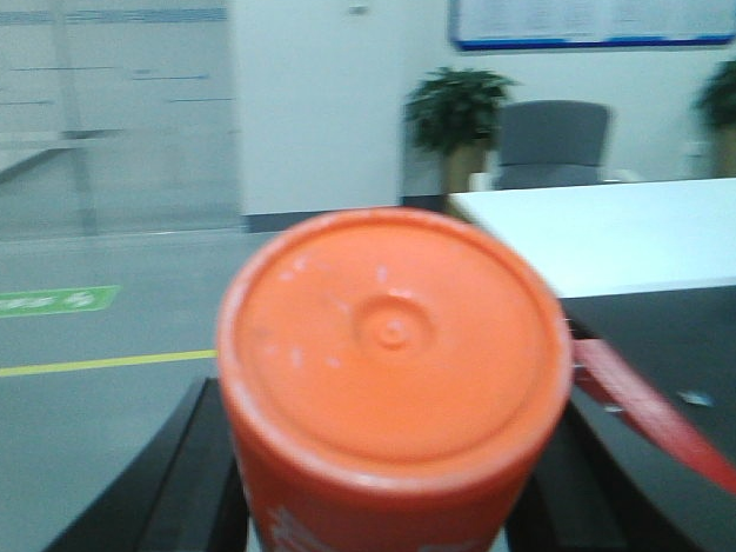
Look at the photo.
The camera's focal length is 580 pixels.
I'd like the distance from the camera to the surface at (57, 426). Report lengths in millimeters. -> 1727 millimeters
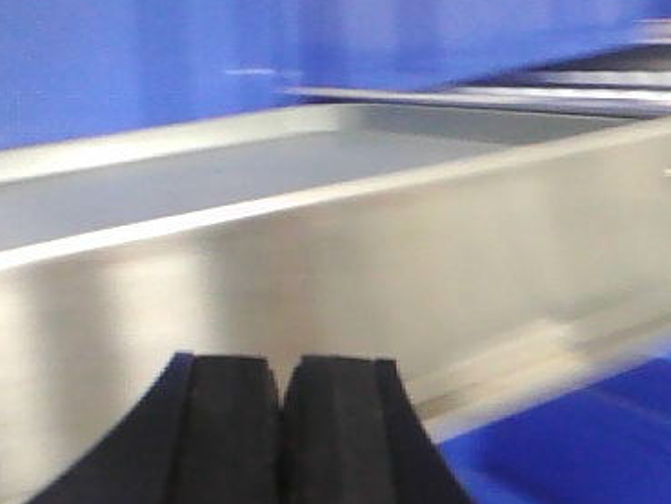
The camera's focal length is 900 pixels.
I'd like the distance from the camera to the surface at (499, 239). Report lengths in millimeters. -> 318 millimeters
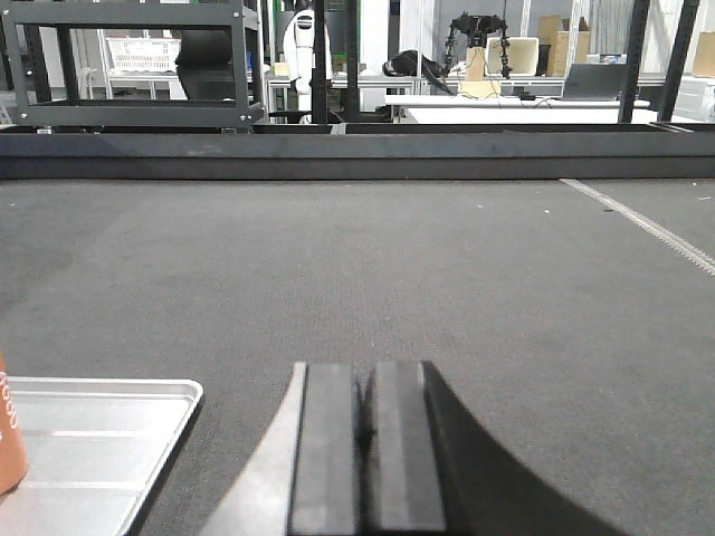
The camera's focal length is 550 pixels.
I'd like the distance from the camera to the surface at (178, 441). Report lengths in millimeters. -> 350 millimeters
